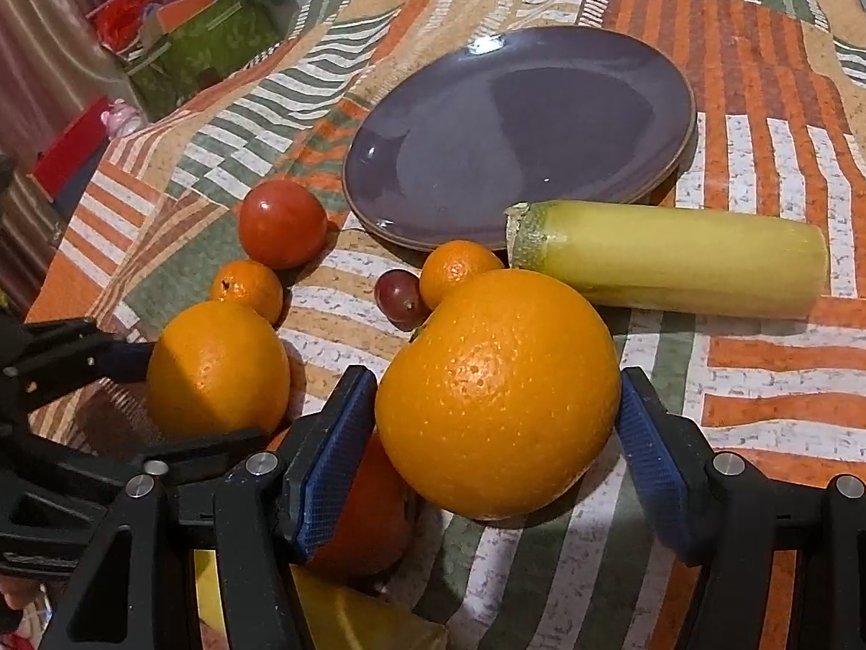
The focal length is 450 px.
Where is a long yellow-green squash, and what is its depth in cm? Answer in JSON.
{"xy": [677, 258], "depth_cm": 12.7}
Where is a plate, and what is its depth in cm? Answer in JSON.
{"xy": [519, 143], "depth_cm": 23.1}
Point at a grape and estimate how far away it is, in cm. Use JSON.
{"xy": [399, 298], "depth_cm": 16.8}
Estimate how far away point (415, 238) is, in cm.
18.8
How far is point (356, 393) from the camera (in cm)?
10.1
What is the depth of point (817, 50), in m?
0.257
